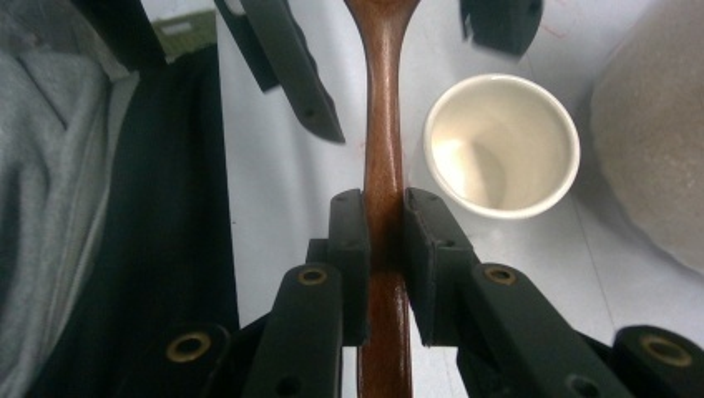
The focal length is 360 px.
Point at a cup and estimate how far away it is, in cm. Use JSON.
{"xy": [500, 135], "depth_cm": 19.0}
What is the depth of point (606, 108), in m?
0.184
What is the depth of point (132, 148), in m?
0.299
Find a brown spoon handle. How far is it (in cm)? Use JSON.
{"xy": [384, 350], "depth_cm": 8.6}
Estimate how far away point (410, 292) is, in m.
0.086
